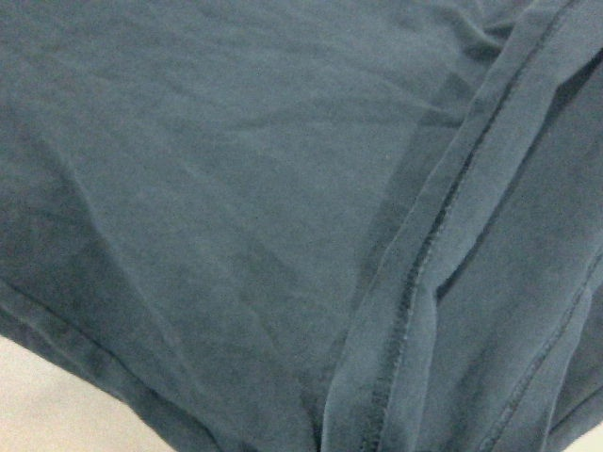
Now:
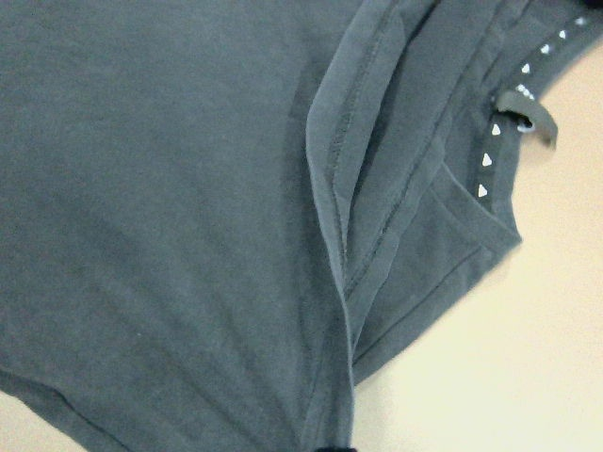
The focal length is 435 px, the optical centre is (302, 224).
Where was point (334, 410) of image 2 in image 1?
out of view
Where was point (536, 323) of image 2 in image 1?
out of view
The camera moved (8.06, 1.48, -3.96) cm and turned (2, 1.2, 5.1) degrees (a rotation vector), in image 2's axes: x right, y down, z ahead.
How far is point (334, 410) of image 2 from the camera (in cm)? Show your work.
In image 1: out of view, so can't triangulate
Depth by eye ≈ 20.5 cm
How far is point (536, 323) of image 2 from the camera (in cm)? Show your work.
In image 1: out of view, so can't triangulate
Depth by eye ≈ 24.7 cm
